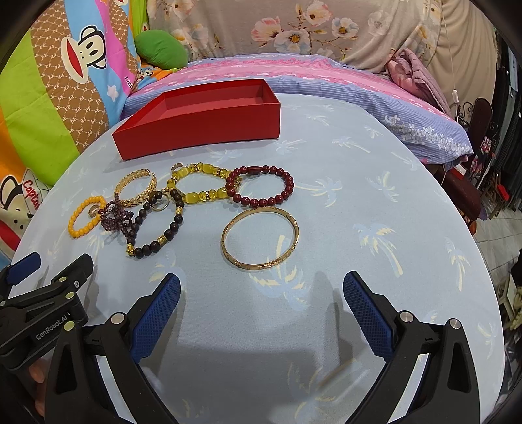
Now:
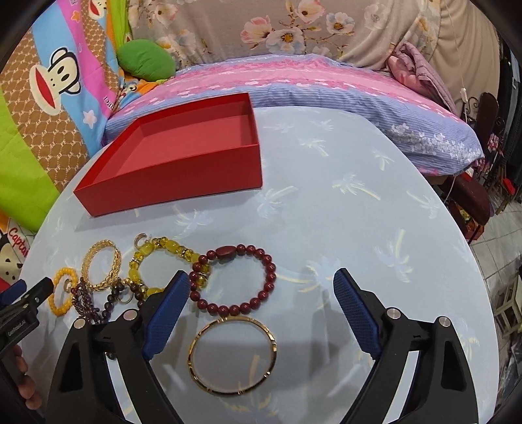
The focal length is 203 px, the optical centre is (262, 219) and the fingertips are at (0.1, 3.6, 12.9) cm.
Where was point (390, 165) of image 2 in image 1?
[379, 136]
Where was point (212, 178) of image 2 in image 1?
[241, 126]
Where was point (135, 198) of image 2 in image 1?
[170, 142]
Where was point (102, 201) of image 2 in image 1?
[139, 143]
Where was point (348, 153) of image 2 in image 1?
[345, 126]
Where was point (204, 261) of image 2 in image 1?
[238, 173]
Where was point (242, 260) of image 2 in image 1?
[267, 176]
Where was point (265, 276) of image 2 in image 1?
[285, 185]
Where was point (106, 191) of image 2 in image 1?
[145, 134]
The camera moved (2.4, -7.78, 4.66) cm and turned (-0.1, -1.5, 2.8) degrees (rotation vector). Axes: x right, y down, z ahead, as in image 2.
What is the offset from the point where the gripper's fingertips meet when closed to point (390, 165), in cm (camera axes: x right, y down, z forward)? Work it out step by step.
Match in image 1: (379, 136)
Lens distortion: too large to triangulate
Depth by eye ≈ 23.0 cm
Right of the camera ≈ 17.5 cm
Down from the camera ≈ -7.3 cm
From the fingertips = (right, down, depth) − fingertips = (17.5, -7.3, 23.0) − (0.1, 3.6, 12.9) = (17.4, -10.9, 10.1) cm
Between the fingers? no
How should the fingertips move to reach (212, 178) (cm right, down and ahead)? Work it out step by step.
Match in image 1: (241, 126)
Lens distortion: too large to triangulate
Depth by eye ≈ 19.3 cm
Right of the camera ≈ -4.9 cm
Down from the camera ≈ -4.0 cm
From the fingertips = (right, down, depth) − fingertips = (-4.9, -4.0, 19.3) − (0.1, 3.6, 12.9) = (-5.0, -7.6, 6.4) cm
Between the fingers? no
